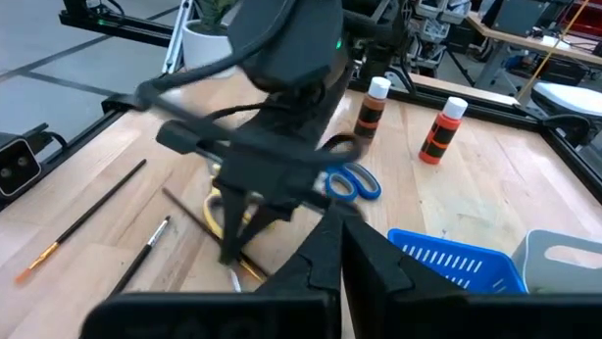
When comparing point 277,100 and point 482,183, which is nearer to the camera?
point 277,100

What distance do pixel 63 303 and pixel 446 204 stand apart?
0.413m

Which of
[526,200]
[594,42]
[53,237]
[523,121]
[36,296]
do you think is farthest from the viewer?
[594,42]

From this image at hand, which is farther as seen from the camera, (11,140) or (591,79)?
(591,79)

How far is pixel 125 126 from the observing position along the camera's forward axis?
424mm

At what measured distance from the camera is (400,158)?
48.0cm

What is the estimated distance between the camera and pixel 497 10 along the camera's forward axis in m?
1.888

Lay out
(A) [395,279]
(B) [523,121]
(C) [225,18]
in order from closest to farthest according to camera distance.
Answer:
(A) [395,279] < (C) [225,18] < (B) [523,121]

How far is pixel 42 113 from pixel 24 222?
1.932 m

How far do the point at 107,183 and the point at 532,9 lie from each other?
7.801ft

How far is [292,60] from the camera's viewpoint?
0.172 metres

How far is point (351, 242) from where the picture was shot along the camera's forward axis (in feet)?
0.276

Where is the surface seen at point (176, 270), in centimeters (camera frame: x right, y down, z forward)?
(-10.8, 8.9, 27.8)

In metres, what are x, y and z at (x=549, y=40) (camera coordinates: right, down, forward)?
(1.530, -0.794, 1.904)

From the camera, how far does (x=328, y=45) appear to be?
0.169 meters

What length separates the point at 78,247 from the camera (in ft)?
0.915

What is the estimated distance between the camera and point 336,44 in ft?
0.568

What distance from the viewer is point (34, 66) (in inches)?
84.93

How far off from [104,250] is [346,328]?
22.2 cm

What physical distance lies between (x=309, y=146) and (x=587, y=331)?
196mm

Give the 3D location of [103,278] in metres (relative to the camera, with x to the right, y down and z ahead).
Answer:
(-0.163, 0.090, 0.261)

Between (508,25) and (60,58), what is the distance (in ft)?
9.970
